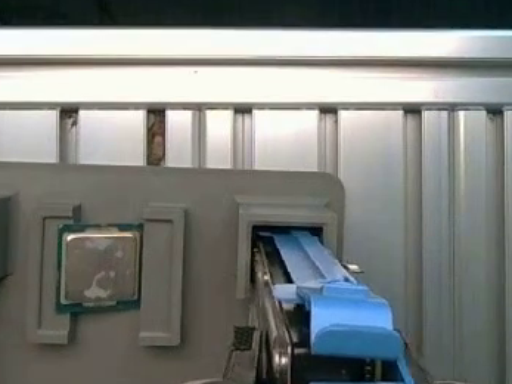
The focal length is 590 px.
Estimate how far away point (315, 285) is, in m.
0.137
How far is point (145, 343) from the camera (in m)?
0.246
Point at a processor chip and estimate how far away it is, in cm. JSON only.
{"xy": [99, 254], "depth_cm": 24.8}
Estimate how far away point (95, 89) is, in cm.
26.8
